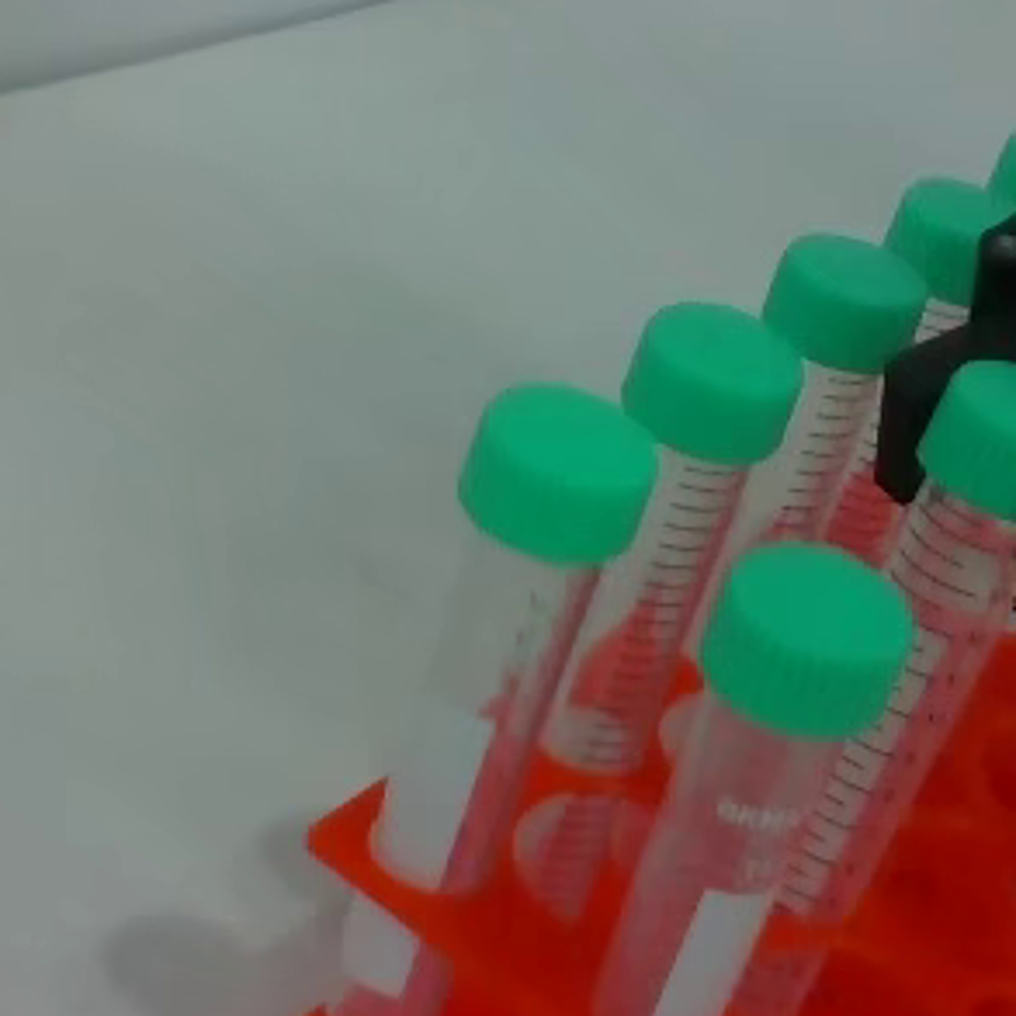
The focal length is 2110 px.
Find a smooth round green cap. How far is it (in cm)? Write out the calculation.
Position in the image: (806, 639)
Endpoints: (720, 606), (893, 675)
Size in pixels = √((893 - 720)² + (675 - 606)²) = 186 px
Physical size ≈ 1.9 cm
Distance from the camera = focal length · physical size / size in pixels = 2110 · 1.9 / 186 = 21.6 cm
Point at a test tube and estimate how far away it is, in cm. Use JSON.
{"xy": [560, 473], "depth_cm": 22.2}
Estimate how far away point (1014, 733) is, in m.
0.32
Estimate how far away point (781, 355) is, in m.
0.26
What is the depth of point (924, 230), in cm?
29.9
